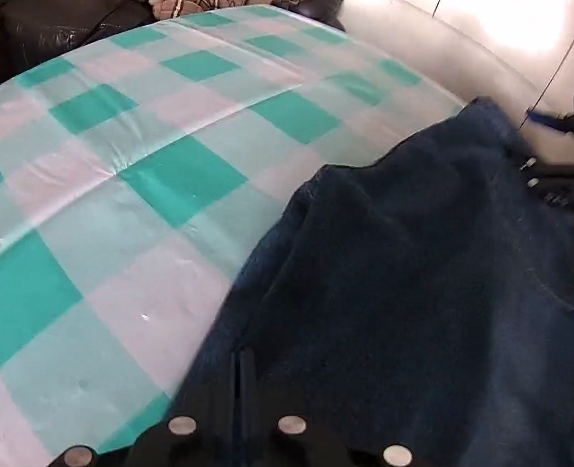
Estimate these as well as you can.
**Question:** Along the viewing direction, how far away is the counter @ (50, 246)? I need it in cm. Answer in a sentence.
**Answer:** The counter @ (50, 246) lies at roughly 14.0 cm from the camera.

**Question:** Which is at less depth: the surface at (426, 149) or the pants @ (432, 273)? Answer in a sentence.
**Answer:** Between the surface at (426, 149) and the pants @ (432, 273), the one more in the foreground is the pants @ (432, 273).

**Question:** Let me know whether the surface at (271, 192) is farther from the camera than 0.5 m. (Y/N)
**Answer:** N

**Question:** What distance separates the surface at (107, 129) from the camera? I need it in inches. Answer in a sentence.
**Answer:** The distance between the lens and the surface at (107, 129) is 7.9 in.

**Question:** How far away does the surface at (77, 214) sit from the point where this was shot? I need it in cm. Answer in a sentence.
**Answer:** The range from the camera to the surface at (77, 214) is 15.5 cm.

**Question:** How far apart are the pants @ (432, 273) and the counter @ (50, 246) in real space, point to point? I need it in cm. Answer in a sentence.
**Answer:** As the crow flies, the pants @ (432, 273) to the counter @ (50, 246) is 19.7 cm.

